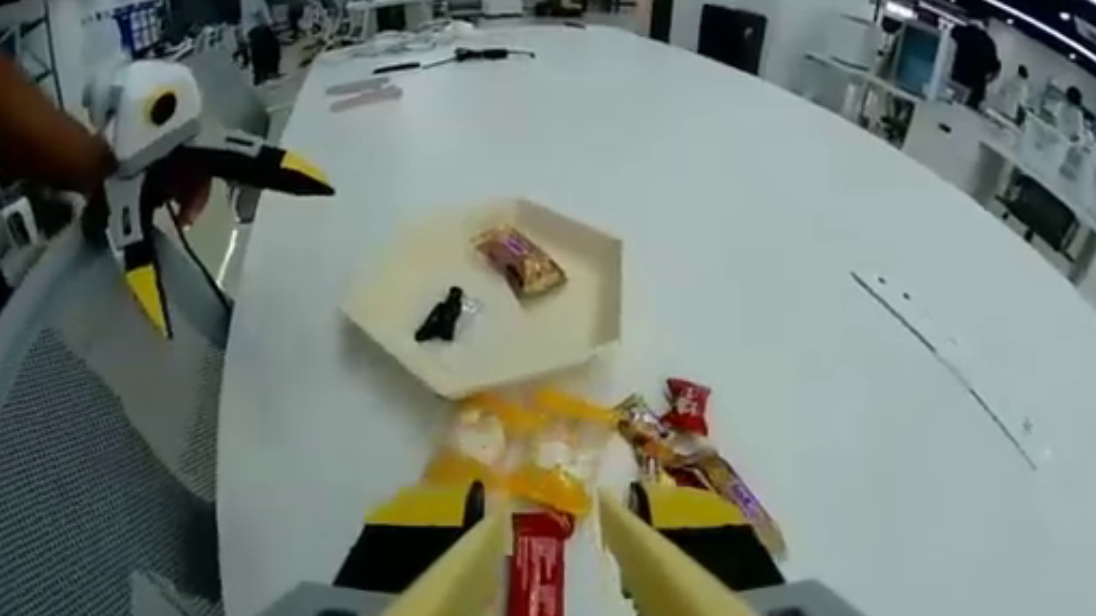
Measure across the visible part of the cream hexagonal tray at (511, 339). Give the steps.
Physical size ≈ 20.6 cm
Opposite edges: (363, 329), (621, 260)
Size in pixels = sqrt((621 - 363)^2 + (329 - 260)^2) = 267 px
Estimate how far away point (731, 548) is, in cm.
7.4
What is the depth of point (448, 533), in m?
0.08
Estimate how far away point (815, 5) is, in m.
2.18
